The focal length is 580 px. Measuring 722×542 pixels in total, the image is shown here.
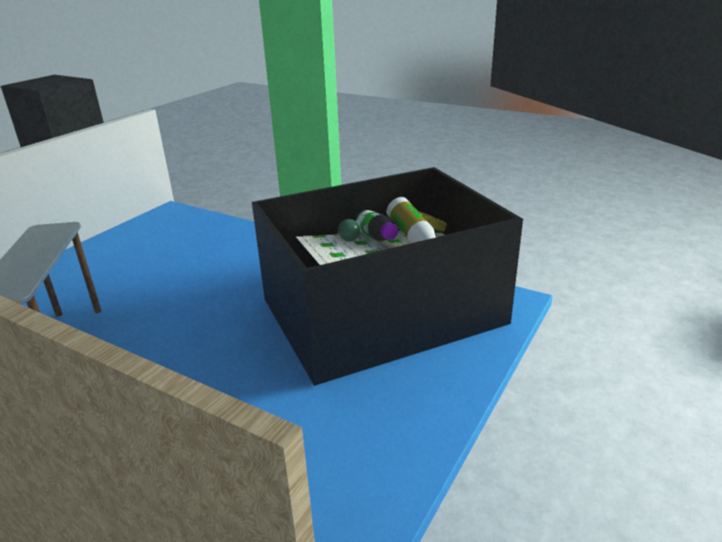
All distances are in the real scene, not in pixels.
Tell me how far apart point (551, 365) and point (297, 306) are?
5.052 feet

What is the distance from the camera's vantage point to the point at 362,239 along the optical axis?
1121 mm

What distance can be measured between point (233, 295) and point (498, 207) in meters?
0.577

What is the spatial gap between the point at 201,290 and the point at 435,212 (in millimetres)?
535

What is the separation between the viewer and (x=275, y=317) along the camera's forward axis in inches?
44.80

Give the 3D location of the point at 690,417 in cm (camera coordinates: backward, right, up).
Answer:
(-194.6, 111.2, -49.4)

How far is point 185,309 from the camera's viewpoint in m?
1.187

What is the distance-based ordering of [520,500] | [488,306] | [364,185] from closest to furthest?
[488,306], [364,185], [520,500]

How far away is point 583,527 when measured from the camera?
1598 millimetres

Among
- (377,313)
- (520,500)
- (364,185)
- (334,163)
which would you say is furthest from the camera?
(334,163)

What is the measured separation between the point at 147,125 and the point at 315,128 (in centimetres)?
97.8

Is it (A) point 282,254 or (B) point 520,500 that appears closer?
(A) point 282,254

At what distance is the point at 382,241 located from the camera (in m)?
1.112

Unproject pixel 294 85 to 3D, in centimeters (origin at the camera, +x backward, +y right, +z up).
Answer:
(-239.9, -27.6, 77.1)

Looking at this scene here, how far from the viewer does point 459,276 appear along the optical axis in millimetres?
992

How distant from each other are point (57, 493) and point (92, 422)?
8.51 inches

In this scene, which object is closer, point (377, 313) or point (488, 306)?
point (377, 313)

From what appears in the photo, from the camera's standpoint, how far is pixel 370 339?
97.1 cm

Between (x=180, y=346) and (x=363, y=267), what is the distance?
410 millimetres

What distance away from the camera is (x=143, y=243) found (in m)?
1.458

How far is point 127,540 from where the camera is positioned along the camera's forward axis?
60.0 centimetres

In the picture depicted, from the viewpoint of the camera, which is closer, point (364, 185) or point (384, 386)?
point (384, 386)

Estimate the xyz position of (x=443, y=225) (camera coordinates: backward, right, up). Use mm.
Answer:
(-1188, 170, 94)
